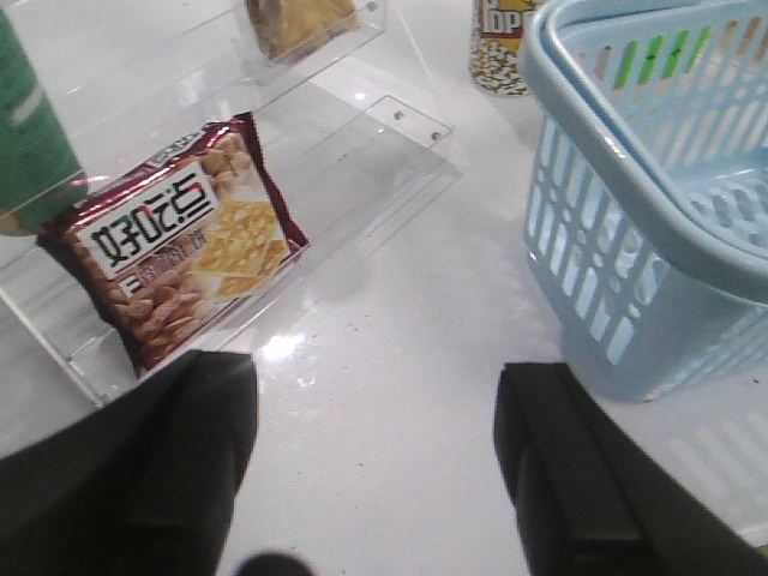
Grasp planning: width of the maroon-edged cracker packet?
Options: 31 mm | 66 mm | 15 mm | 137 mm
Answer: 137 mm
Which one is deeper in the image, the basket or the green bottle?
Options: the green bottle | the basket
Answer: the green bottle
